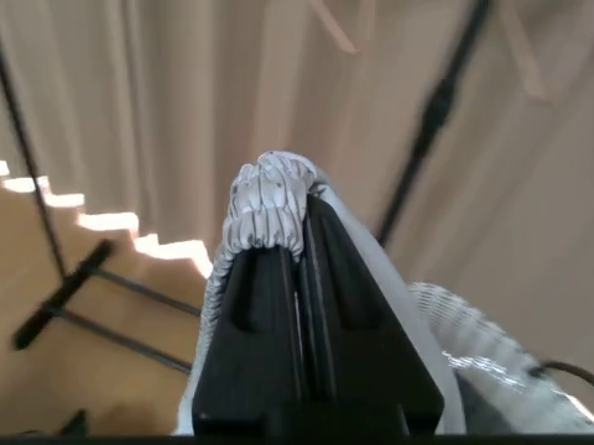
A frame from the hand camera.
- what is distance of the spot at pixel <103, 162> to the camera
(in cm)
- 97.3 centimeters
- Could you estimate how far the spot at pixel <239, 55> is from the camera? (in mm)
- 714 millimeters
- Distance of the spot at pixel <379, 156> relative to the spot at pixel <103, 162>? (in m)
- 0.674 meters
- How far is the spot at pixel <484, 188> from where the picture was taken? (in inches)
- 31.3 inches
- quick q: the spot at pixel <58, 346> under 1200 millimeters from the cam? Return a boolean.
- true
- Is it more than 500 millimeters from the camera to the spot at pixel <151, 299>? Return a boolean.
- true
